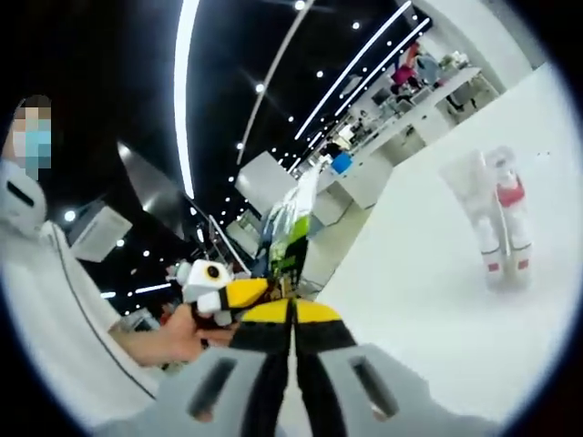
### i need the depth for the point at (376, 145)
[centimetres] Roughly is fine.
246 cm

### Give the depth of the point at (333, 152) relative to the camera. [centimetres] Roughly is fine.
458 cm

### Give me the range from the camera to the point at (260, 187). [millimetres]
4587 mm

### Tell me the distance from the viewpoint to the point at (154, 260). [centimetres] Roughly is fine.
403 cm

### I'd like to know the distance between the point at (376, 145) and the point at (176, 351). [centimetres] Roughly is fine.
294 cm

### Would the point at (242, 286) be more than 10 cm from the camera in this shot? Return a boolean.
true

